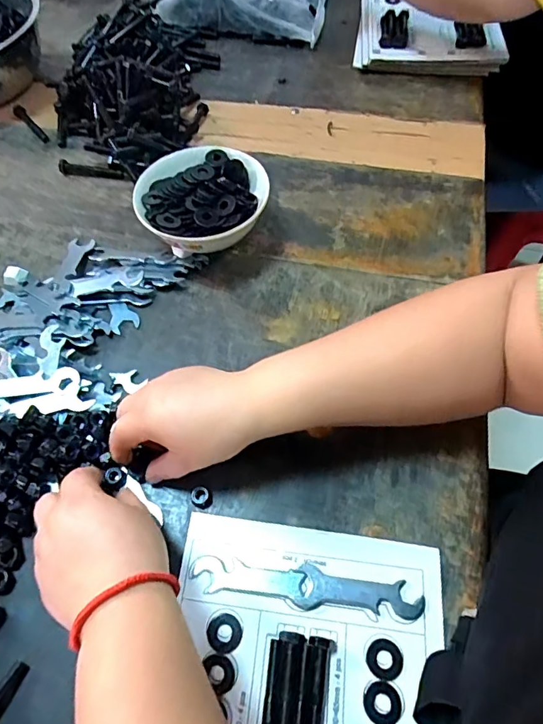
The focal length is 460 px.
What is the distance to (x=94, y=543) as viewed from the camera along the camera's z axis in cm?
27.9

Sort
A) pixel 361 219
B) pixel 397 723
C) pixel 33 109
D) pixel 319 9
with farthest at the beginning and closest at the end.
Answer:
pixel 319 9, pixel 33 109, pixel 361 219, pixel 397 723

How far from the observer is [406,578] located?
1.124ft

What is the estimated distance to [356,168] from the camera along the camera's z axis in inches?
23.09

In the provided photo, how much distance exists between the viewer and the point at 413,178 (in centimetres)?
56.9

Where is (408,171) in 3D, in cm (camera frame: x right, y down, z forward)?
(16.8, -23.4, 57.4)

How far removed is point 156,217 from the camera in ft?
1.527

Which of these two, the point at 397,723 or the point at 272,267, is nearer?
the point at 397,723

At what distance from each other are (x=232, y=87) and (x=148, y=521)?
638mm

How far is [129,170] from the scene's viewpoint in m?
0.579

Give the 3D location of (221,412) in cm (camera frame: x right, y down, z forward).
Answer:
(-3.6, 3.6, 33.0)

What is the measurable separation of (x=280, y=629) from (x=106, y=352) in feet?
0.953

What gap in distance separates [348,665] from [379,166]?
1.752 ft

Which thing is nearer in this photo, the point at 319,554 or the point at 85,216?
the point at 319,554

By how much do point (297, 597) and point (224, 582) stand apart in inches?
2.17

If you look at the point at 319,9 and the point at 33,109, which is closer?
the point at 33,109

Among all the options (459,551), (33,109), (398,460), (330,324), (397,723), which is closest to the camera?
(397,723)

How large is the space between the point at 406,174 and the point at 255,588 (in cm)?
49.1

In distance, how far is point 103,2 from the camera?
0.897m

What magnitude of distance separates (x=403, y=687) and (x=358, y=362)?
21.8 cm

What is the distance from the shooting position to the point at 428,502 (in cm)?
37.6

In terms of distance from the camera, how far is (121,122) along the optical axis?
1.963 feet

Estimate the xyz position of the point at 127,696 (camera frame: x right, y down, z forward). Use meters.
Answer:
(-0.069, 0.160, 0.220)
